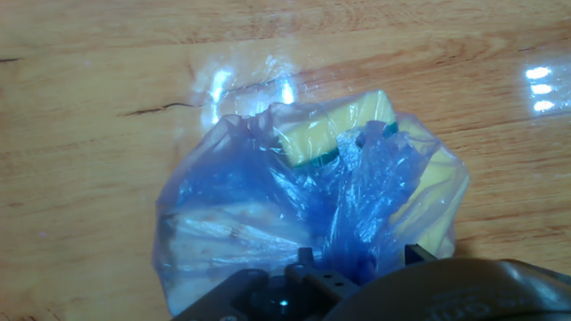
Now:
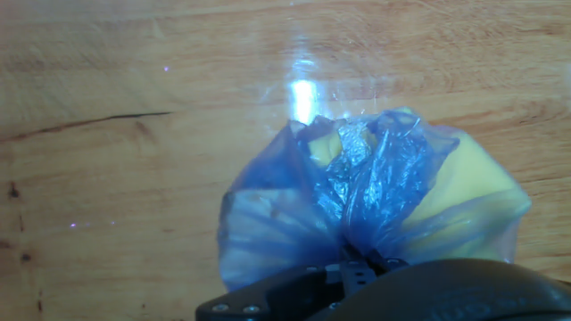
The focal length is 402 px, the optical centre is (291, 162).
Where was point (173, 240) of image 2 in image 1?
[21, 216]
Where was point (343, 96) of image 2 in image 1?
[229, 36]
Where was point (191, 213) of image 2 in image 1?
[43, 182]
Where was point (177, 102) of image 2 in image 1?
[29, 46]
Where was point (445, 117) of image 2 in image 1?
[350, 59]
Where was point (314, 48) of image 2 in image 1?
out of view
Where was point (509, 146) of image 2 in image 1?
[425, 92]
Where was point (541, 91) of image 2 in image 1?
[458, 27]
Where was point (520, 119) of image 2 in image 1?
[436, 59]
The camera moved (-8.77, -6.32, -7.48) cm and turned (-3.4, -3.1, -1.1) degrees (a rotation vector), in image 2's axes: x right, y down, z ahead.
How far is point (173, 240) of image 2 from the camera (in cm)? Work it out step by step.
Match in image 1: (21, 216)
Lens distortion: small
Corrected for the turn = (21, 216) rotated by (3.4, 3.1, 1.1) degrees = (52, 186)
Disparity in x = 52 − 173 = -121 px
Pixels from centre = 52 − 291 = -239 px
Depth = (focal length × move right − pixels from centre × move ahead) ÷ disparity = (402 × (-8.77) − (-239) × (-7.48)) ÷ (-121) = (-3525.54 − 1787.72) ÷ (-121) = -5313.26 ÷ (-121) = 43.9 cm
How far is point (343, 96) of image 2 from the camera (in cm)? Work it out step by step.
Match in image 1: (229, 36)
Lens distortion: small
Corrected for the turn = (229, 36) rotated by (3.4, 3.1, 1.1) degrees = (253, 9)
Disparity in x = 253 − 343 = -90 px
Pixels from centre = 253 − 291 = -38 px
Depth = (focal length × move right − pixels from centre × move ahead) ÷ disparity = (402 × (-8.77) − (-38) × (-7.48)) ÷ (-90) = (-3525.54 − 284.24) ÷ (-90) = -3809.78 ÷ (-90) = 42.3 cm
